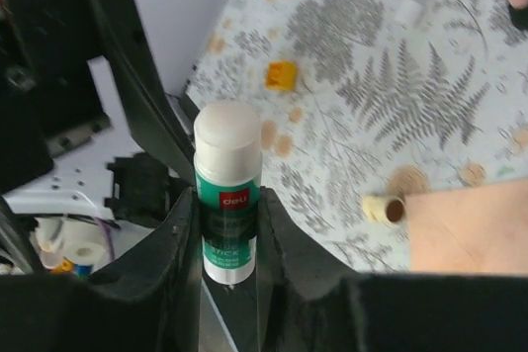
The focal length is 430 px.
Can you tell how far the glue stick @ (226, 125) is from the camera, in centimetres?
10.8 centimetres
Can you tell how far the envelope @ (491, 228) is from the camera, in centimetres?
30.1 centimetres
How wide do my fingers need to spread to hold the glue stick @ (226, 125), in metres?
0.017 metres
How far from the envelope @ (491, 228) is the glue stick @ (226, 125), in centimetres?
27.6 centimetres
